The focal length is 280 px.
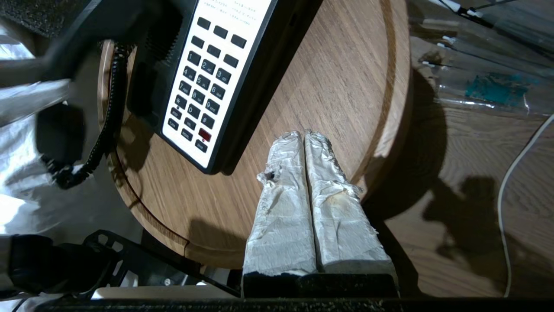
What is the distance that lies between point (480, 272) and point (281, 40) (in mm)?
779

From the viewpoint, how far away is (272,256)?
72 mm

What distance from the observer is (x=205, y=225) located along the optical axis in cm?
31.8

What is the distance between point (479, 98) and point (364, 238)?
0.741m

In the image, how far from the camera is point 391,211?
788 mm

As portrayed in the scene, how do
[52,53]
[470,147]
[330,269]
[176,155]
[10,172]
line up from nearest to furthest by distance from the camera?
[330,269] < [52,53] < [176,155] < [10,172] < [470,147]

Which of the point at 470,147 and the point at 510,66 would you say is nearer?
the point at 510,66

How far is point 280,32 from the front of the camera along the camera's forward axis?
23.5cm

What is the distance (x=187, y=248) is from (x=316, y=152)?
0.887ft

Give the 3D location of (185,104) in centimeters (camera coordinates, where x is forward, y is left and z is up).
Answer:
(27.5, 9.3, 5.3)

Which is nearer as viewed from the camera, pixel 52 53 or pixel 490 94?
pixel 52 53

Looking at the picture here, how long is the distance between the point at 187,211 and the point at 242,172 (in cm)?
9.2

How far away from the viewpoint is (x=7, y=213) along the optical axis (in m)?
0.516

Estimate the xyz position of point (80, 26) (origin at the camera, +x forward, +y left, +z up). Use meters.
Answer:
(0.227, 0.164, 0.109)

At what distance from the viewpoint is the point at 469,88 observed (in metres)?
0.643

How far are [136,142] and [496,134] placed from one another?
76.2 cm

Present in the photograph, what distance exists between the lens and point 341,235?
0.077m

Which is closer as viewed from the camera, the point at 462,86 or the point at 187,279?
the point at 187,279

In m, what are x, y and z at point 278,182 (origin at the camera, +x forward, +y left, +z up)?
(0.093, 0.000, -0.008)

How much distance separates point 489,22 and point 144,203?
639 mm

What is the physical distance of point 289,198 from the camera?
87mm

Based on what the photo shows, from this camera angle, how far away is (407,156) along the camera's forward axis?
755 mm

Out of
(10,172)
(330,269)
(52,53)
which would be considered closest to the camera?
(330,269)
